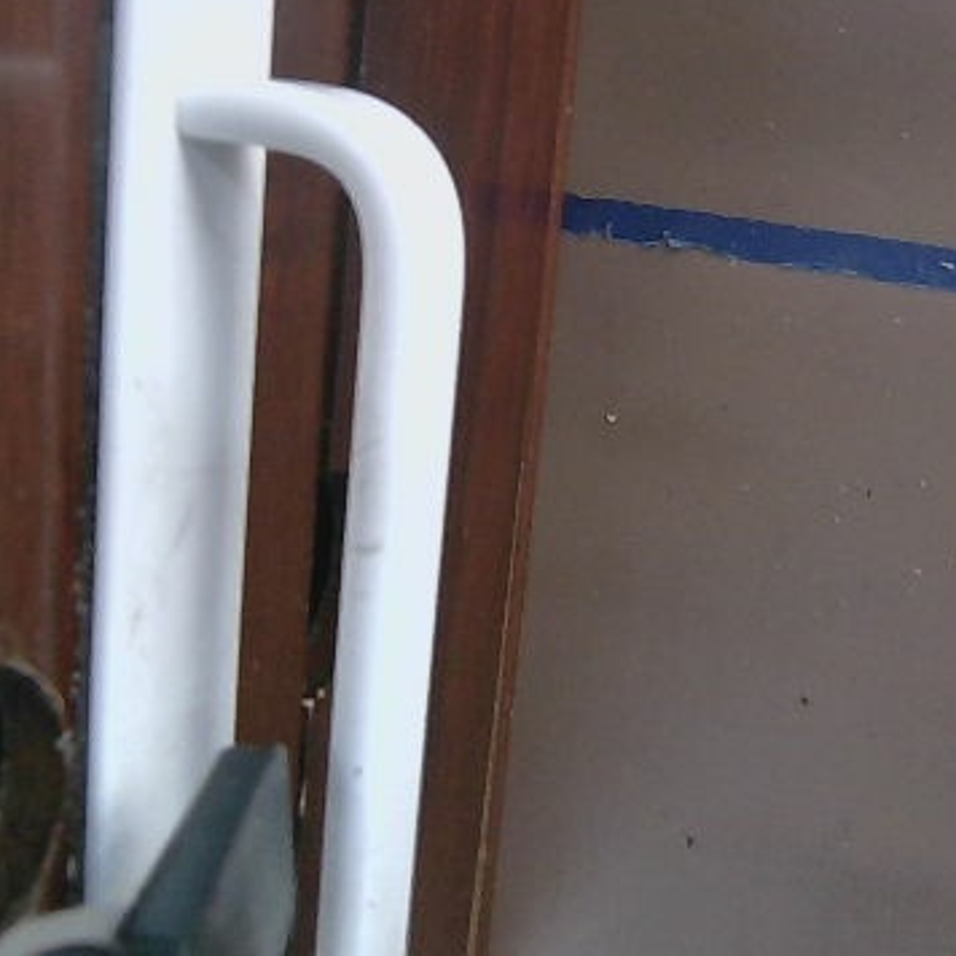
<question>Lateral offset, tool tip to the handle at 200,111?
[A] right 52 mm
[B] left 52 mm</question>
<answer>B</answer>
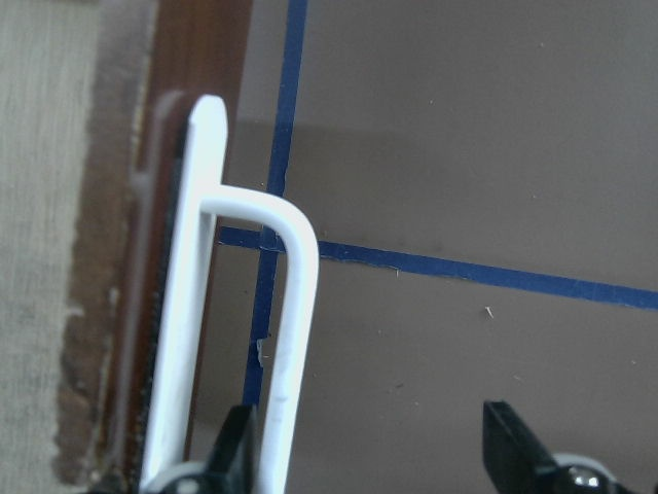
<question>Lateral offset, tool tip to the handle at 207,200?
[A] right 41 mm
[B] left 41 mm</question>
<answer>B</answer>
